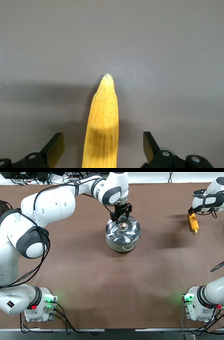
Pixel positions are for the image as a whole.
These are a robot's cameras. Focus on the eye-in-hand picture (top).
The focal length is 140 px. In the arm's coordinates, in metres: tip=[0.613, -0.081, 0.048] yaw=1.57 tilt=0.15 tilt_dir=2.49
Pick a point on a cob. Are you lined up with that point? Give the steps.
Cob: pixel (103, 119)
Going straight down, the gripper lands at: (103, 131)
Error right in the image: about 0.000 m
Error up in the image: about 0.015 m
Image right, in the arm's axes = (cos(yaw), sin(yaw)) = (cos(1.57), sin(1.57)) = (0.001, 1.000)
Image up, in the arm's axes = (-sin(yaw), cos(yaw)) = (-1.000, 0.001)
Move = error right * image right + error up * image up = 0.000 * (0.001, 1.000) + 0.015 * (-1.000, 0.001) = (-0.015, 0.000) m
Goal = tip + move = (0.613, -0.081) + (-0.015, 0.000) = (0.598, -0.081) m
Distance to move = sqrt((-0.015)^2 + 0.000^2) = 0.015 m
Lined up (within 0.02 m)? 0.015 < 0.02, so yes
